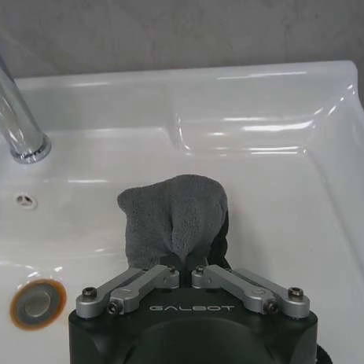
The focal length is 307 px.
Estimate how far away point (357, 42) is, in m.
0.360
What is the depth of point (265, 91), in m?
0.372
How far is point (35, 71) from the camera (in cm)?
38.9
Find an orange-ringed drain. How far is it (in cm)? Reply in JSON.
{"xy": [38, 302], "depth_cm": 40.0}
